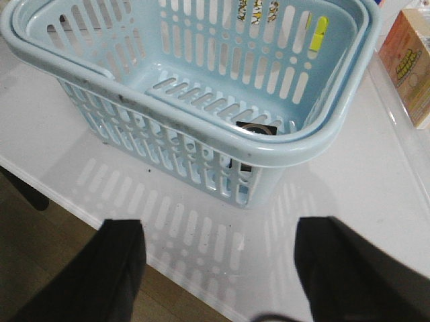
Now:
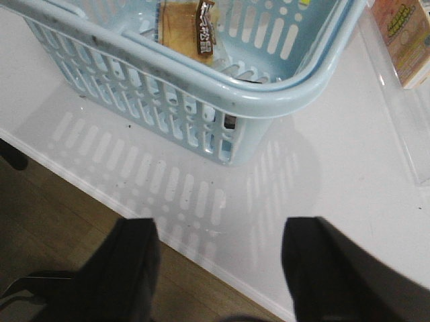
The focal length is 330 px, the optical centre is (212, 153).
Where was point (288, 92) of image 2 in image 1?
[301, 143]
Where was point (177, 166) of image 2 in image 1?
[195, 209]
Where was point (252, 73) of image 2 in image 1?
[265, 117]
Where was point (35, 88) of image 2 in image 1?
[62, 136]
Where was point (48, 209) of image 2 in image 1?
[66, 250]
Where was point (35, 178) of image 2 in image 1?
[54, 219]
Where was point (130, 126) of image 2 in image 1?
[149, 170]
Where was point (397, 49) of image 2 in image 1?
[407, 91]
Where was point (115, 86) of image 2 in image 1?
[137, 135]
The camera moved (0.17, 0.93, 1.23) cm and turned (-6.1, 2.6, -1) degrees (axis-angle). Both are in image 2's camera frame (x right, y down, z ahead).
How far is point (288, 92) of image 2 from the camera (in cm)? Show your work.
In image 1: (301, 143)
Lens distortion: small
Without the rotation = (301, 143) rotated by (6.1, -2.6, 1) degrees = (286, 109)
Disparity in y = 109 − 92 = 17 px
Pixels from centre = 109 − 153 = -44 px
Depth = (focal length × move down − pixels from centre × move ahead) ÷ disparity = (330 × 0.93 − (-44) × 1.23) ÷ 17 = (306.9 − (-54.12)) ÷ 17 = 361.02 ÷ 17 = 21.2 cm
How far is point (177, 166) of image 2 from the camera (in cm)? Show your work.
In image 1: (195, 209)
Lens distortion: small
Without the rotation = (195, 209) rotated by (6.1, -2.6, 1) degrees = (180, 173)
Disparity in y = 173 − 166 = 7 px, too small to triangulate
Estimated depth ≈ 39.2 cm
